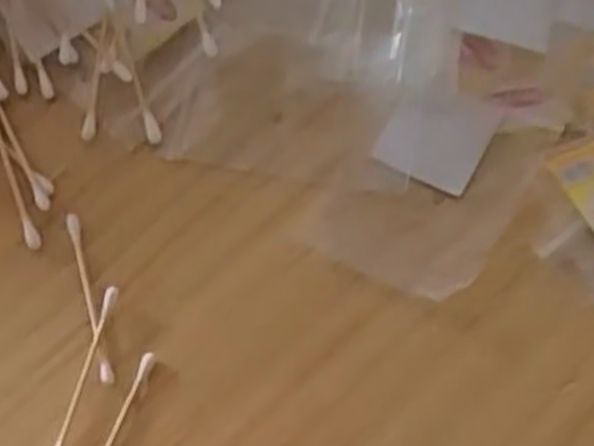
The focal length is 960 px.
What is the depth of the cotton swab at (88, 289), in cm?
34.3
